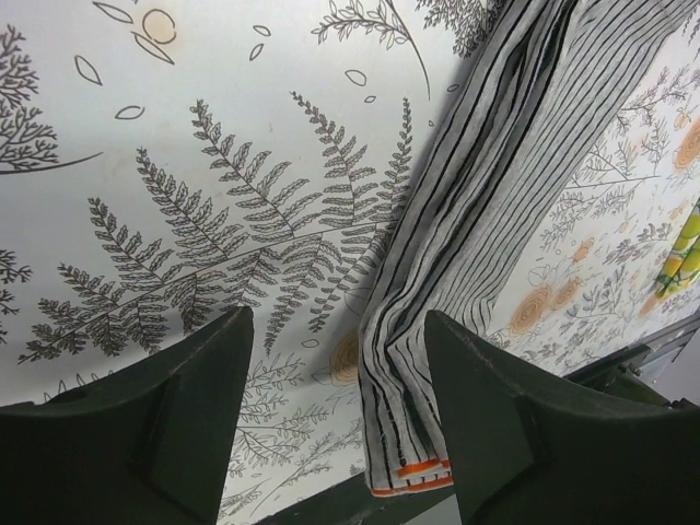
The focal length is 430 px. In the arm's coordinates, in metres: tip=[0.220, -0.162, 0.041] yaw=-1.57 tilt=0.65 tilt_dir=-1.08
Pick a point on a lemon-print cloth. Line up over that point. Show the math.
Lemon-print cloth: at (679, 272)
Going straight down, the gripper lands at: (301, 282)
Error right in the picture ≈ 0.397 m
Error up in the picture ≈ -0.133 m (measured parallel to the ground, though from here the point appears above the landing spot)
Picture right, in the arm's axes = (cos(yaw), sin(yaw)) = (cos(-1.57), sin(-1.57)) = (0.001, -1.000)
Picture up, in the arm's axes = (-sin(yaw), cos(yaw)) = (1.000, 0.001)
Move = error right · picture right + error up · picture up = 0.397 · (0.001, -1.000) + (-0.133) · (1.000, 0.001) = (-0.133, -0.397) m
Target = tip + move = (0.220, -0.162) + (-0.133, -0.397) = (0.087, -0.559) m
Length of the move = √((-0.133)² + (-0.397)²) = 0.419 m
Lined up before the move (within 0.02 m)? 0.419 ≥ 0.02, so no
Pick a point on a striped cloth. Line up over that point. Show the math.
Striped cloth: at (560, 62)
Going straight down, the gripper lands at: (301, 282)
Error right in the picture ≈ 0.102 m
Error up in the picture ≈ 0.074 m
Picture right, in the arm's axes = (cos(yaw), sin(yaw)) = (cos(-1.57), sin(-1.57)) = (0.001, -1.000)
Picture up, in the arm's axes = (-sin(yaw), cos(yaw)) = (1.000, 0.001)
Move = error right · picture right + error up · picture up = 0.102 · (0.001, -1.000) + 0.074 · (1.000, 0.001) = (0.074, -0.102) m
Target = tip + move = (0.220, -0.162) + (0.074, -0.102) = (0.294, -0.264) m
Length of the move = √(0.074² + (-0.102)²) = 0.126 m
Lined up before the move (within 0.02 m)? 0.126 ≥ 0.02, so no
